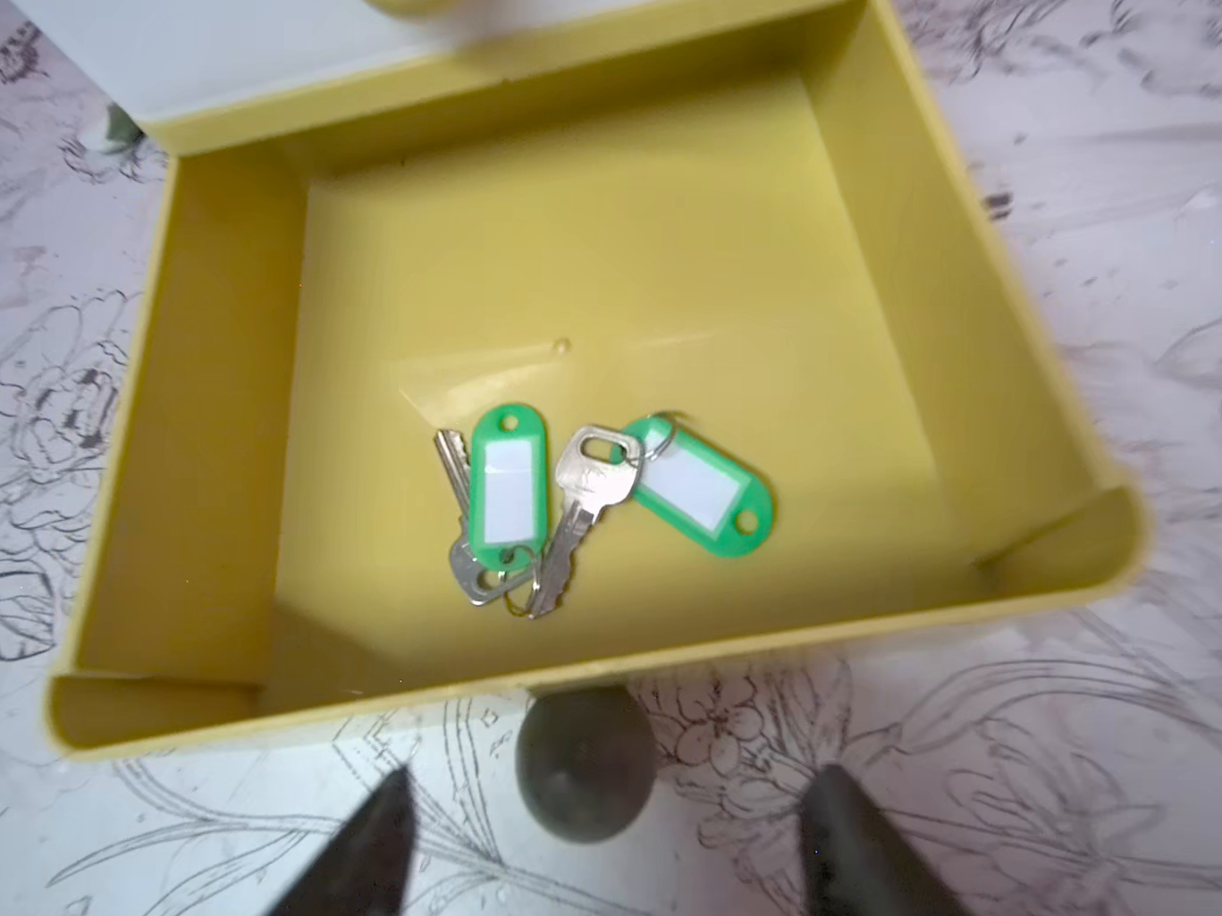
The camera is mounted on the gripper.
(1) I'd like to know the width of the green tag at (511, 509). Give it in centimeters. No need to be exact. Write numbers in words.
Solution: two centimetres
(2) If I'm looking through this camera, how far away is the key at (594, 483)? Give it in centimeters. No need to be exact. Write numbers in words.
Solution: seventeen centimetres
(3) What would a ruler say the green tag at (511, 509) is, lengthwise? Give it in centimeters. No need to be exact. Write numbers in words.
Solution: five centimetres
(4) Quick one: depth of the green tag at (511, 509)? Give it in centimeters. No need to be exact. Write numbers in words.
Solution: seventeen centimetres
